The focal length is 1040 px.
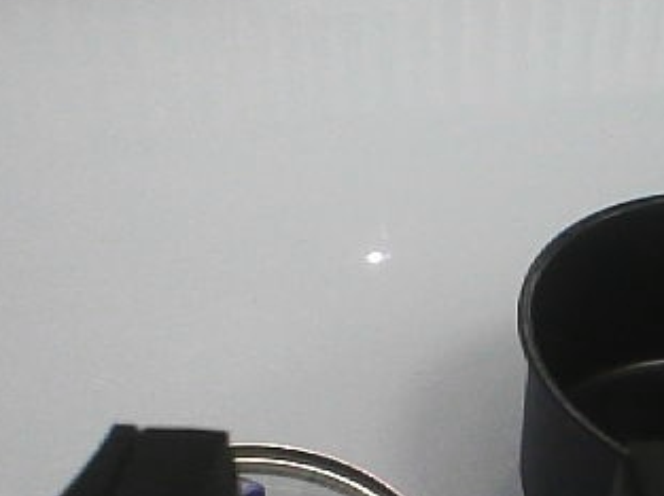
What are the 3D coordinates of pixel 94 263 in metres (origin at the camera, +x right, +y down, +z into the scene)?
(-0.119, 0.008, 0.540)

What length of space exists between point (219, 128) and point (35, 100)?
12.5 centimetres

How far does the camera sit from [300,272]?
20.68 inches

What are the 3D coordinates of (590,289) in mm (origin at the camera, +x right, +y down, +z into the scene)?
(105, 17, 413)

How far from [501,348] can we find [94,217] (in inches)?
9.34

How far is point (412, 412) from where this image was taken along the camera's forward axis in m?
0.441

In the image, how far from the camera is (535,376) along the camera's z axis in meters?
0.338

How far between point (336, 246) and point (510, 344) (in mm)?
115

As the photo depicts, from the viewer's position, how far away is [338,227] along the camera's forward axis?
21.93 inches

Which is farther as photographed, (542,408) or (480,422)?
(480,422)

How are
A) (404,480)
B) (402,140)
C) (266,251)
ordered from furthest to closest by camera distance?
(402,140)
(266,251)
(404,480)

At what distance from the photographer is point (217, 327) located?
0.493 m

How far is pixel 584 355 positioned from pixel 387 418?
8.8 cm

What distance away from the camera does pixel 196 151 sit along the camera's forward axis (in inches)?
24.78

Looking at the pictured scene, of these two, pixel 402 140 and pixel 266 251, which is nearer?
pixel 266 251

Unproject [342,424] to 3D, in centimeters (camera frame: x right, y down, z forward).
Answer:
(0.5, 7.5, 43.8)

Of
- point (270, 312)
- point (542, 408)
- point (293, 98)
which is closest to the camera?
point (542, 408)

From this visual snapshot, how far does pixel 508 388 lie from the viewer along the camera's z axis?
44.9cm

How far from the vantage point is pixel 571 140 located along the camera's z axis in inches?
24.54

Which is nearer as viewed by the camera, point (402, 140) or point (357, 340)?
point (357, 340)

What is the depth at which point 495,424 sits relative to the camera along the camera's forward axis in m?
0.432

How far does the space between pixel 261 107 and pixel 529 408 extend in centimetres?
36.3

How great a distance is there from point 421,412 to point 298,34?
15.59 inches
